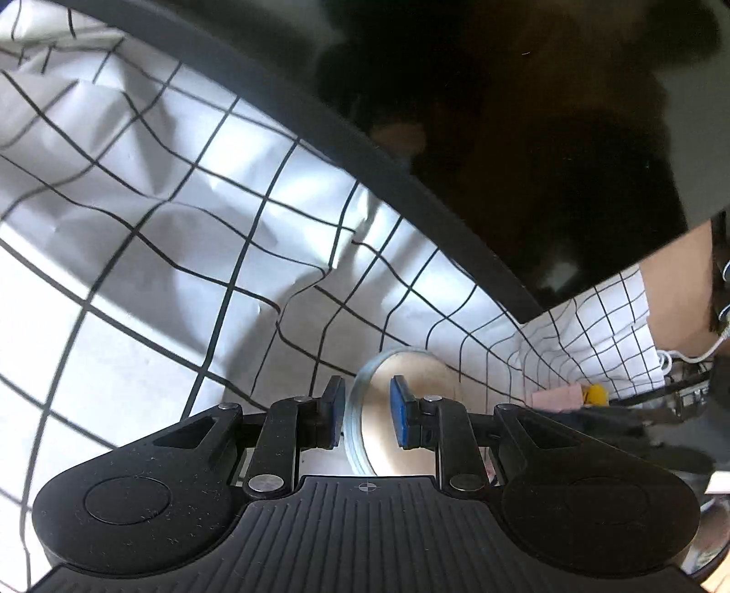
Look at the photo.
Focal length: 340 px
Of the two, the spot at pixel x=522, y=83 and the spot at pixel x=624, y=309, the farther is the spot at pixel x=624, y=309.
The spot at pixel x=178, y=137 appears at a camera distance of 13.8 centimetres.
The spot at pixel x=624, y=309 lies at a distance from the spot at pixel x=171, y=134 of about 50.1 centimetres.
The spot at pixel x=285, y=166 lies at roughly 17.4 centimetres from the camera.
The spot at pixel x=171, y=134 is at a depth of 13.4 centimetres.
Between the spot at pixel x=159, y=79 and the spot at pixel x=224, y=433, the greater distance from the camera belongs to the spot at pixel x=159, y=79.
